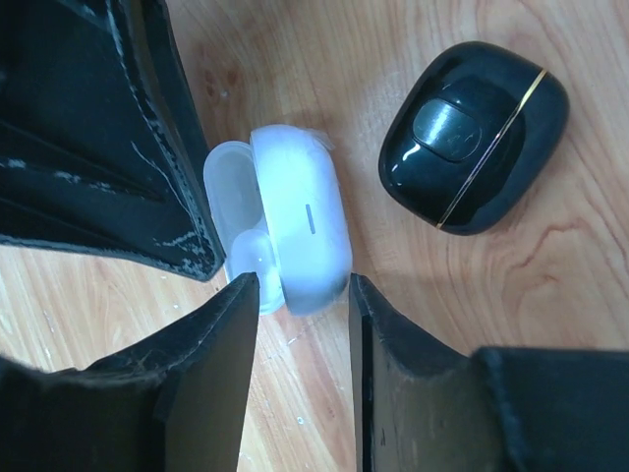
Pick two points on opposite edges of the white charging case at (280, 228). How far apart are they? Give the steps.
Actual size ~ 6.5 cm
Opposite edges: (260, 128), (298, 315)
Apparent size = sqrt((298 - 260)**2 + (315 - 128)**2) = 191 px
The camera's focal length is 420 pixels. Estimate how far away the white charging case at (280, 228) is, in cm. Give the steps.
Depth = focal length * actual size / apparent size = 420 * 6.5 / 191 = 14.3 cm
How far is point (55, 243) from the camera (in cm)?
11.9
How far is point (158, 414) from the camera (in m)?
0.061
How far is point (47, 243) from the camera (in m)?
0.118
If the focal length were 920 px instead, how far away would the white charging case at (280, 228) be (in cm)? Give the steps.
Depth = focal length * actual size / apparent size = 920 * 6.5 / 191 = 31.3 cm
